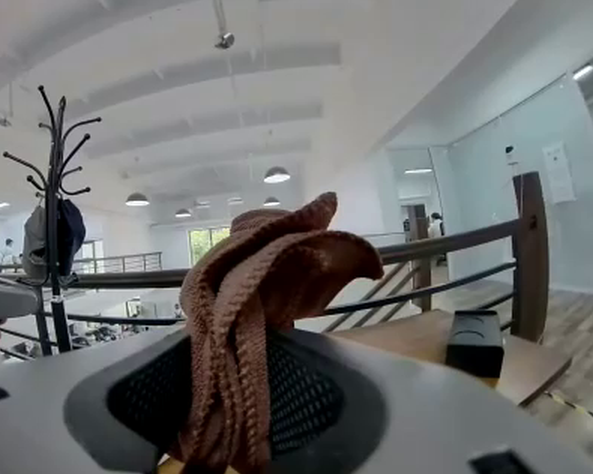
Input: Point to any cloth.
Output: <246, 308>
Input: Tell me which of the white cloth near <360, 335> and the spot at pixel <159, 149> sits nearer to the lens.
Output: not in this picture
Input: Work out how far the spot at pixel <213, 117> is from the camera's viewpoint. Use m. Digits only.
Output: 3.89
